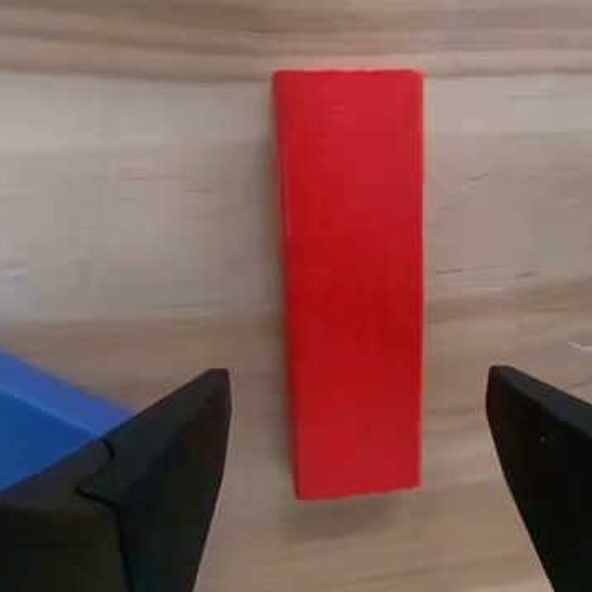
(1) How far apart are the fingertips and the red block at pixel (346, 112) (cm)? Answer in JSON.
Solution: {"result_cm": 5.5}
